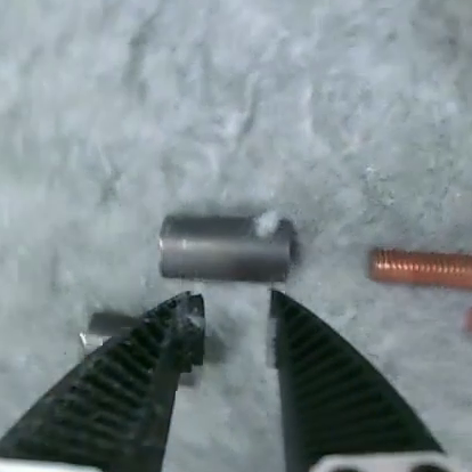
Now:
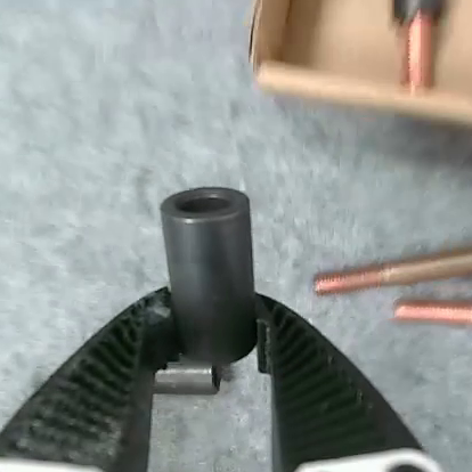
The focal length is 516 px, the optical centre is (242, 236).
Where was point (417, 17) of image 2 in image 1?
out of view
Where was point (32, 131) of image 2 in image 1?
out of view
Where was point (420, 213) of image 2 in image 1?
out of view
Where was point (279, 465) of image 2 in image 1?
on the gripper
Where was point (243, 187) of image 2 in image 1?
[302, 99]
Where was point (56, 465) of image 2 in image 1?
on the gripper
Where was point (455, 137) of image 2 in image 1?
out of view
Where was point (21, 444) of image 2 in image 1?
on the gripper
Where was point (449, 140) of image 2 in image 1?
out of view
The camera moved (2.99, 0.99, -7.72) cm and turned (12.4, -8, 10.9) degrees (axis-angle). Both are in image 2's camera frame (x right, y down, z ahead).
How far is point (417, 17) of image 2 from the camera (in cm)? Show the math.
Same point in image 1: out of view, so can't triangulate
Depth by eye ≈ 18.7 cm
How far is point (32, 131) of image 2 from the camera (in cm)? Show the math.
Same point in image 1: out of view, so can't triangulate
Depth by eye ≈ 22.3 cm
